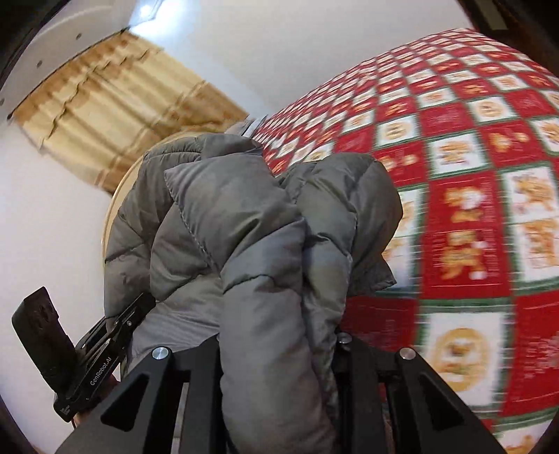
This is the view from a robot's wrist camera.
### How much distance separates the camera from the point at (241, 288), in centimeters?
7.2

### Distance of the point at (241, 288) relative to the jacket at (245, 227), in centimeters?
2.4

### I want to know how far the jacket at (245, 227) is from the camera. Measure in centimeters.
8.3

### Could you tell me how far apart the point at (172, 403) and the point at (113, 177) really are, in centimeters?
162.8

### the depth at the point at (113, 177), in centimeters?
111.1

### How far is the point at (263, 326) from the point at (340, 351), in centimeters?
3.4

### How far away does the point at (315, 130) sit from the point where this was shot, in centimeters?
59.5

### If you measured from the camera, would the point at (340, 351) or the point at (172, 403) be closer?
point at (172, 403)

